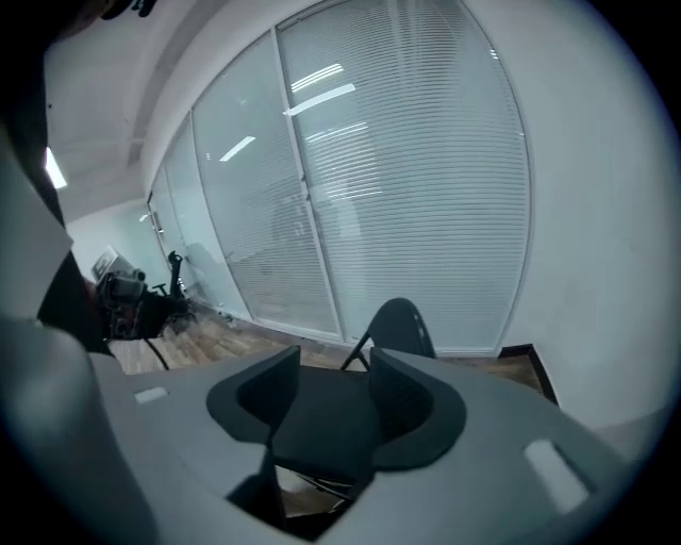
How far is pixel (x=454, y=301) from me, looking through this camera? about 0.80 metres
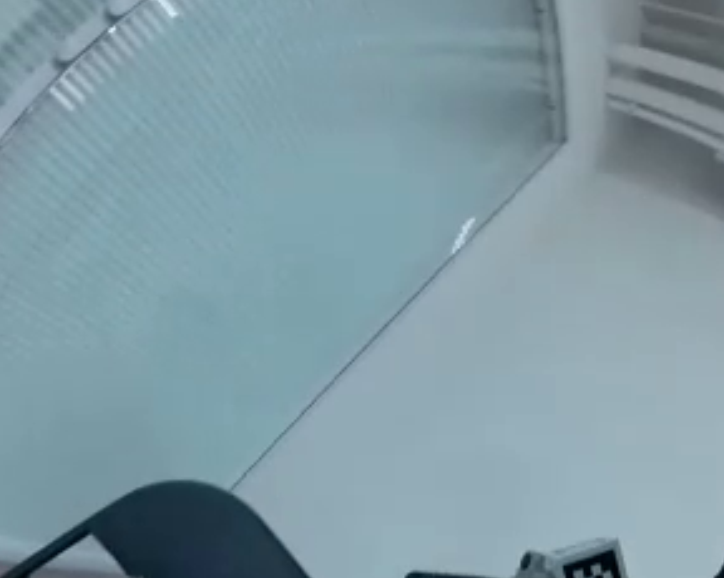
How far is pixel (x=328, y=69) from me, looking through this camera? about 0.87 metres
